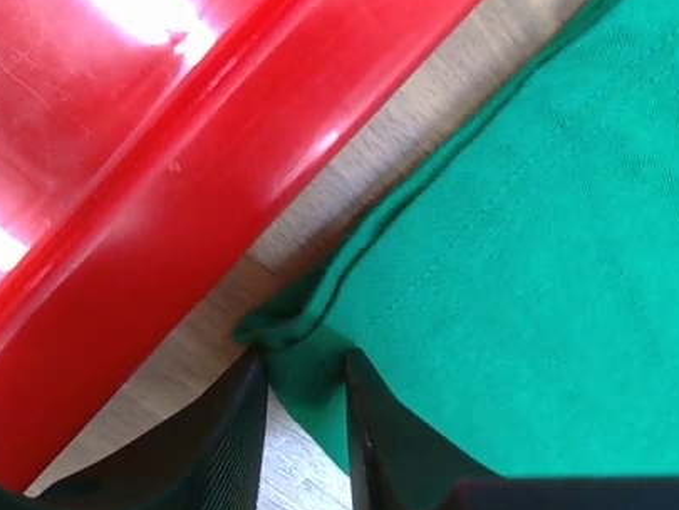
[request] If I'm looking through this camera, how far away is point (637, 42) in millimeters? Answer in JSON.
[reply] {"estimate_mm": 151}
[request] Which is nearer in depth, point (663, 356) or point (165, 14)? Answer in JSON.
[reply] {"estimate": "point (165, 14)"}
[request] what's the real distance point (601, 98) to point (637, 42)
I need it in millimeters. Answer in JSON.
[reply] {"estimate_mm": 14}
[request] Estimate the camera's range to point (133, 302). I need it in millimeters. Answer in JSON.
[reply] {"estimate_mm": 115}
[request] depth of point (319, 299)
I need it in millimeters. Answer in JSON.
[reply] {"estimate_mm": 148}
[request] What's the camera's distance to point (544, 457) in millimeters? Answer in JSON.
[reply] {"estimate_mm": 171}
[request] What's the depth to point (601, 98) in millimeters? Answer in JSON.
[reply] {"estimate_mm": 153}
